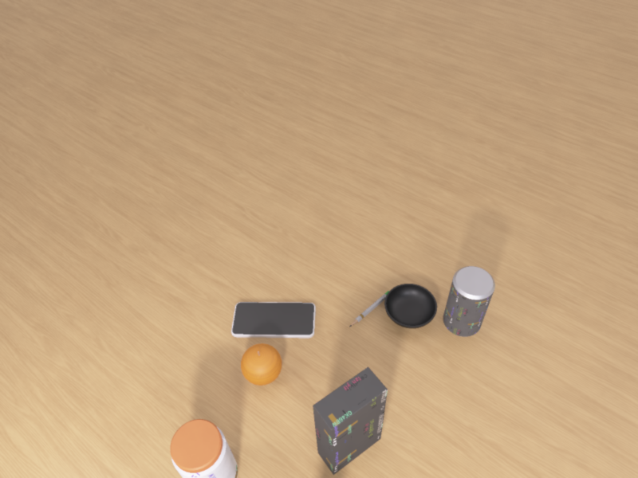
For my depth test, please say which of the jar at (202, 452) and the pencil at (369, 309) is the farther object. the pencil
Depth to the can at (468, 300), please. It's 83.7 cm away.
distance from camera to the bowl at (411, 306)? It's roughly 96.1 cm from the lens.
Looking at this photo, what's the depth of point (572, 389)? 85.2 cm.
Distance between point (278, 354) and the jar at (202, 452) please Estimated: 21.7 cm.
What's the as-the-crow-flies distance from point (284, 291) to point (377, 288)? approx 17.4 cm
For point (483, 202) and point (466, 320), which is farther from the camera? The farther one is point (483, 202).
